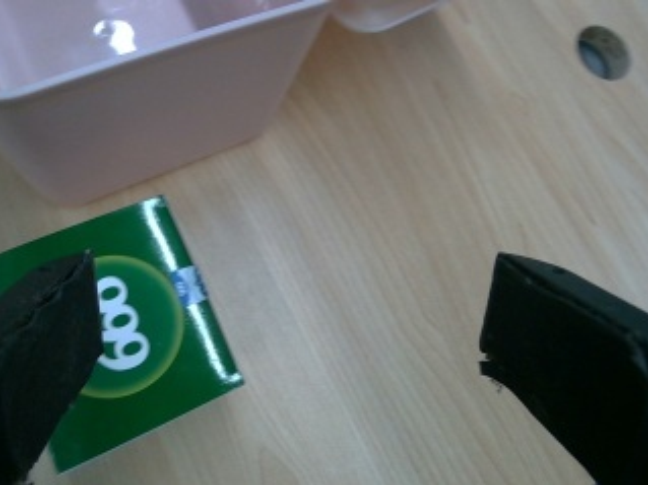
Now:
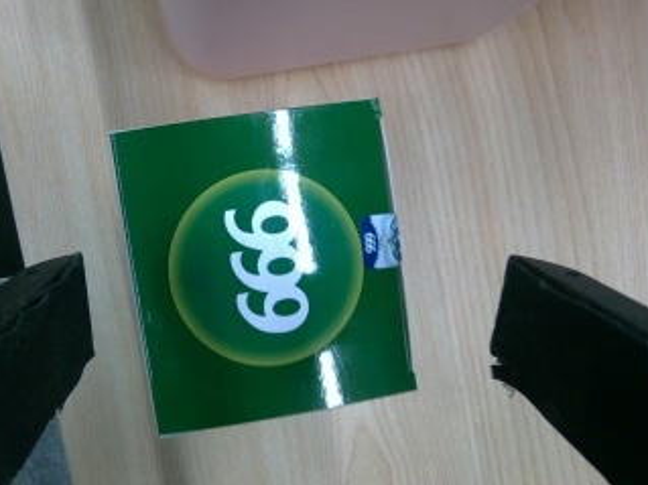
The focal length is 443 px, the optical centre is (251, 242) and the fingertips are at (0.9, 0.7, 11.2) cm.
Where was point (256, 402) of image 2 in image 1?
[125, 425]
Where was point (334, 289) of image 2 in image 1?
[163, 326]
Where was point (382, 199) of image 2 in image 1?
[185, 257]
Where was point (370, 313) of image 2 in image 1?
[194, 338]
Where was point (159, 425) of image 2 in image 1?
[57, 466]
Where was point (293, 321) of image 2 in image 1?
[139, 357]
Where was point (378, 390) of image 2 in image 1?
[216, 390]
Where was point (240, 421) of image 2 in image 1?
[118, 444]
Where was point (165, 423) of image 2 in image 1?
[59, 463]
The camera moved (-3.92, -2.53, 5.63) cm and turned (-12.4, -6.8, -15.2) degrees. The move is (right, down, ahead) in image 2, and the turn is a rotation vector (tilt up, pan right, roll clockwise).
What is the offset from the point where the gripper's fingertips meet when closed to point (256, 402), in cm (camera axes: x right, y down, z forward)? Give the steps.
Same point in image 1: (125, 425)
Lens distortion: small
Corrected for the turn = (125, 425) rotated by (12.4, 6.8, 15.2) degrees = (157, 289)
Shift in y = 289 − 402 = -113 px
Pixels from centre = 289 − 242 = 47 px
Depth = (focal length × move down − pixels from centre × move ahead) / shift = (443 × (-2.53) − 47 × 5.63) / (-113) = (-1120.79 − 264.61) / (-113) = -1385.4 / (-113) = 12.3 cm
Right of the camera = (x − centre x) × depth / focal length = (256 − 251) × 12.3 / 443 = 0.1 cm
Down from the camera = (y − centre y) × depth / focal length = (402 − 242) × 12.3 / 443 = 4.4 cm
From the fingertips = (right, down, depth) − fingertips = (0.1, 4.4, 12.3) − (0.9, 0.7, 11.2) = (-0.8, 3.7, 1.1) cm
Would the fingertips close on that exact spot? no
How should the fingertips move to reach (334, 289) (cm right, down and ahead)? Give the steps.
Same point in image 1: (163, 326)
Lens distortion: small
Corrected for the turn = (163, 326) rotated by (12.4, 6.8, 15.2) degrees = (211, 211)
Shift in x = 211 − 334 = -123 px
Pixels from centre = 211 − 251 = -40 px
Depth = (focal length × move right − pixels from centre × move ahead) / shift = (443 × (-3.92) − (-40) × 5.63) / (-123) = (-1736.56 − (-225.2)) / (-123) = -1511.36 / (-123) = 12.3 cm
Right of the camera = (x − centre x) × depth / focal length = (334 − 251) × 12.3 / 443 = 2.3 cm
Down from the camera = (y − centre y) × depth / focal length = (289 − 242) × 12.3 / 443 = 1.3 cm
From the fingertips = (right, down, depth) − fingertips = (2.3, 1.3, 12.3) − (0.9, 0.7, 11.2) = (1.4, 0.6, 1.1) cm
Would the fingertips close on that exact spot? maybe
